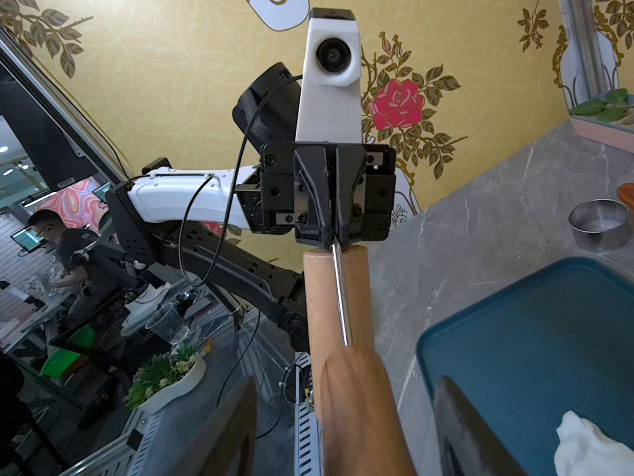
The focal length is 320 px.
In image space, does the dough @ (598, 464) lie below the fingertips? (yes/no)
Yes.
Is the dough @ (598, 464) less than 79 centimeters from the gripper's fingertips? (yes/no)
Yes.
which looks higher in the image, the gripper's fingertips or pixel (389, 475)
The gripper's fingertips.
